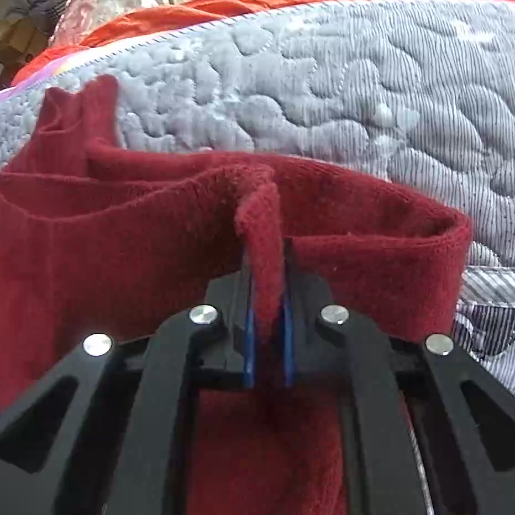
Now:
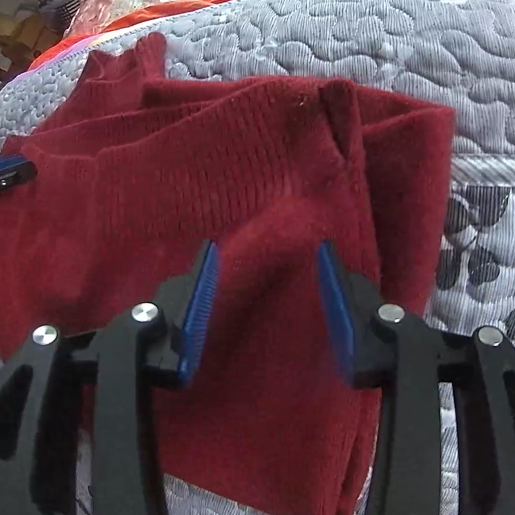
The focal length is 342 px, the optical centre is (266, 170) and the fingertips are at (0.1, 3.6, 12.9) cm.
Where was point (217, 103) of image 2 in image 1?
[162, 191]
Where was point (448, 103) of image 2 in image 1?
[462, 198]
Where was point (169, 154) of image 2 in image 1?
[115, 240]
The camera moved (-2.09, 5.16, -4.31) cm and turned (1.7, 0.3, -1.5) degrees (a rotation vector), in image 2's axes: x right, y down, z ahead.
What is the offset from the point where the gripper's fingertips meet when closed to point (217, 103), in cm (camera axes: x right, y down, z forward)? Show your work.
Match in image 1: (162, 191)
Lens distortion: small
With the camera's turn undone = (162, 191) rotated by (-1.7, -0.3, 1.5) degrees = (159, 198)
Parallax in y = 198 − 103 = 95 px
Pixels from centre = 198 − 170 = 28 px
Depth = (focal length × move down − pixels from centre × move ahead) ÷ parallax = (342 × 5.16 − 28 × (-4.31)) ÷ 95 = (1764.72 − (-120.68)) ÷ 95 = 1885.4 ÷ 95 = 19.8 cm
Right of the camera = (x − centre x) × depth ÷ focal length = (217 − 266) × 19.8 ÷ 342 = -2.8 cm
Down from the camera = (y − centre y) × depth ÷ focal length = (103 − 170) × 19.8 ÷ 342 = -3.9 cm
From the fingertips = (right, down, depth) − fingertips = (-2.8, -3.9, 19.8) − (0.1, 3.6, 12.9) = (-2.9, -7.5, 6.9) cm
If I closed now, would that point be between the fingertips? no
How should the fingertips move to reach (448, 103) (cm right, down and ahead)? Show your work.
Match in image 1: (462, 198)
Lens distortion: too large to triangulate
Depth ≈ 16.1 cm
Right of the camera ≈ 9.7 cm
Down from the camera ≈ -3.6 cm
From the fingertips = (right, down, depth) − fingertips = (9.7, -3.6, 16.1) − (0.1, 3.6, 12.9) = (9.6, -7.2, 3.2) cm
If I closed now, would that point be between the fingertips? no
